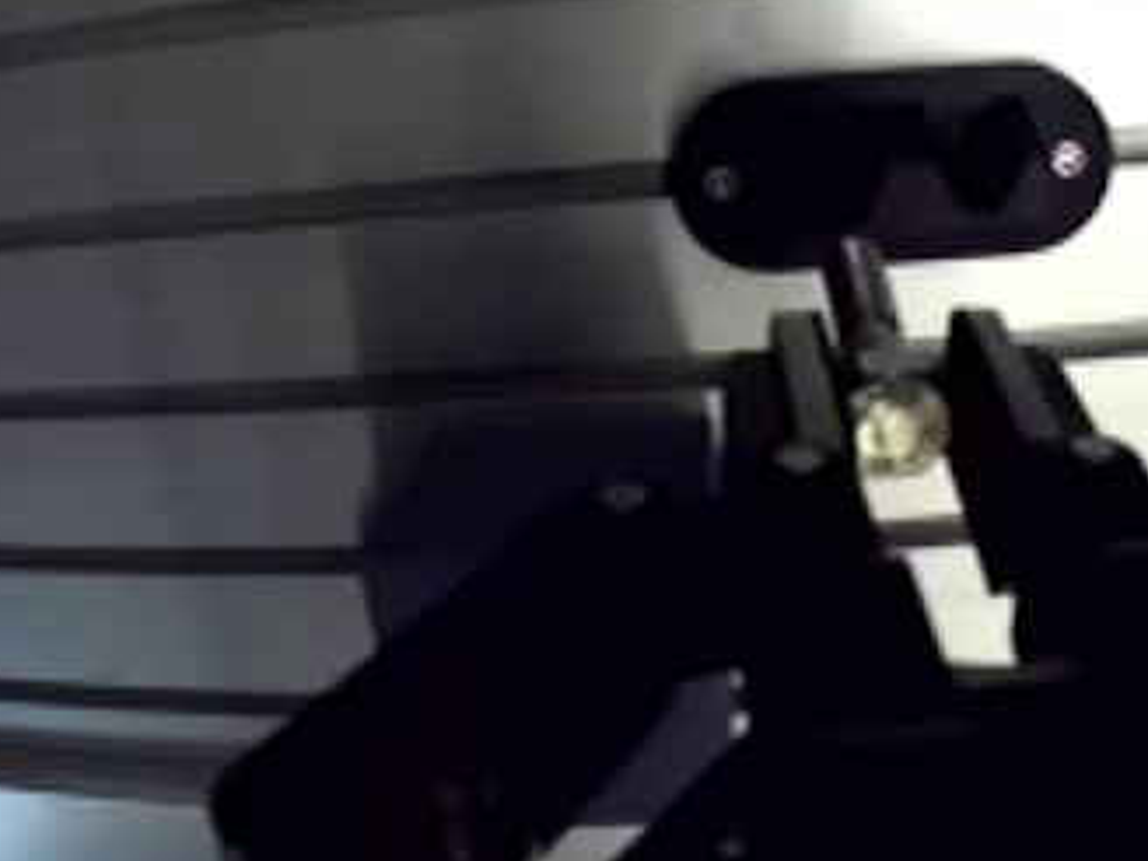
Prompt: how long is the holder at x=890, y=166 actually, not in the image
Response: Probably 11 cm.

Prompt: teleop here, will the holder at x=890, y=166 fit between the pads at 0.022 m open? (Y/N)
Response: N

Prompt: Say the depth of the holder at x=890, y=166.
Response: About 30 cm from the camera.

